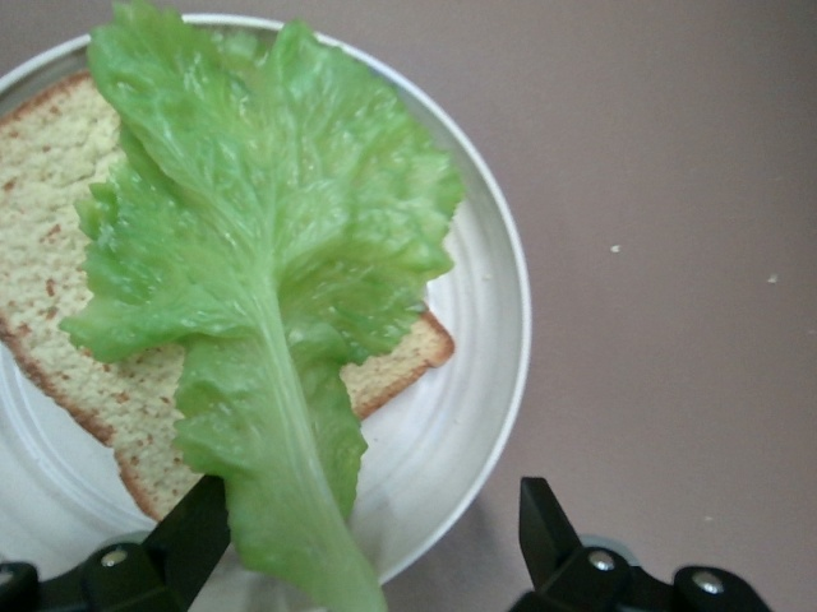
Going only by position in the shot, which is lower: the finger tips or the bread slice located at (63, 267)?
In the shot, the finger tips appear lower than the bread slice located at (63, 267).
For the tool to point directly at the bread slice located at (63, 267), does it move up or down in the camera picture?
Nudge it up.
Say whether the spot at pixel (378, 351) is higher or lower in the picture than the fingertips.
In the picture, the spot at pixel (378, 351) appears higher than the fingertips.
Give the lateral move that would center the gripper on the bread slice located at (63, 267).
9.5 centimetres left or so.
